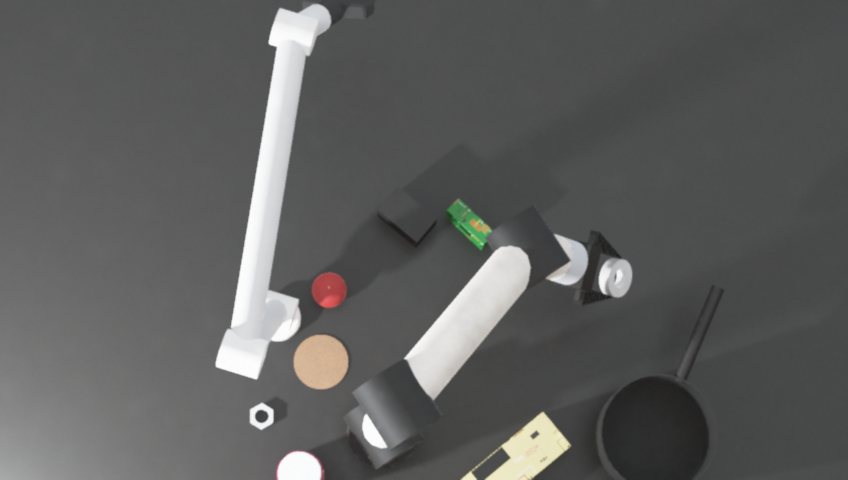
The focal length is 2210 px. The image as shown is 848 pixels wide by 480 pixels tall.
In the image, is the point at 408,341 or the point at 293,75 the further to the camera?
the point at 408,341

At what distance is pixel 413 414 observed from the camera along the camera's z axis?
3307mm

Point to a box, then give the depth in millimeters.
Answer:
[468, 223], 3816 millimeters

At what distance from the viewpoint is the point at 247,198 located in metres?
3.88

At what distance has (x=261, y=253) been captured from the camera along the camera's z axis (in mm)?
3334

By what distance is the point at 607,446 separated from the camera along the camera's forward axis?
3.83 m

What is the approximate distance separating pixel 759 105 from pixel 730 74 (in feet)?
0.25

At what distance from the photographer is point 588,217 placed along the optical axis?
3893 millimetres

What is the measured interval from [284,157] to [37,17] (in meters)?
0.77

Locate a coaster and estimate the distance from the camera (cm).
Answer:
(321, 362), 383.9 cm

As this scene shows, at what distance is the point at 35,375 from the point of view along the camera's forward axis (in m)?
3.83

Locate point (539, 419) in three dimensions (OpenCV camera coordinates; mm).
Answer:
(197, 306, 3774)

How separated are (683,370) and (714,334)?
6.15 inches

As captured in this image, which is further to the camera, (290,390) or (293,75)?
(290,390)

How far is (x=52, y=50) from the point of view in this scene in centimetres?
391.1

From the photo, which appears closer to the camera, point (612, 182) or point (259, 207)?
point (259, 207)

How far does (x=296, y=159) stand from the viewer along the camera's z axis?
153.31 inches

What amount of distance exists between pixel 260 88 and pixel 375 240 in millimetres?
339

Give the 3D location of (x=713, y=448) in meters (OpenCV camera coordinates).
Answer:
(0.489, 0.352, 3.738)
